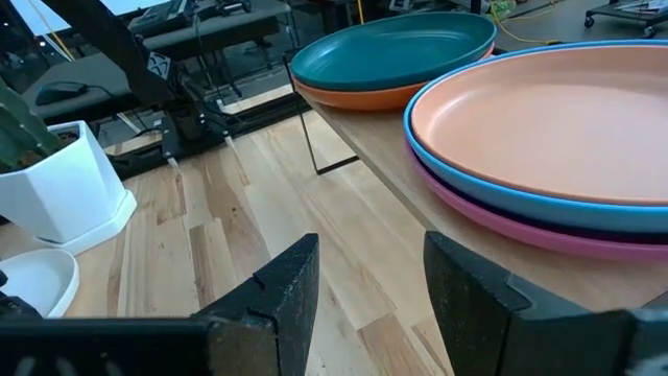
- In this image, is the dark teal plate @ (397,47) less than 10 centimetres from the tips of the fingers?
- No
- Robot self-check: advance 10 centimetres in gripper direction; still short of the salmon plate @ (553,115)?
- Yes
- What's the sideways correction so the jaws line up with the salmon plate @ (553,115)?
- Approximately 0.13 metres right.
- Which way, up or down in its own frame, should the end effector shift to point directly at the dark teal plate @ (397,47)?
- Shift up.
